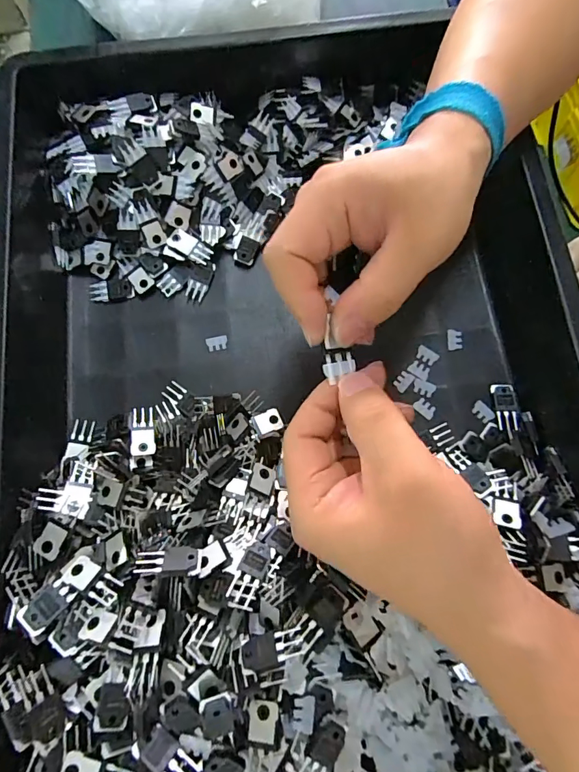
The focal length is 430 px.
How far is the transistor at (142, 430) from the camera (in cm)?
30.1
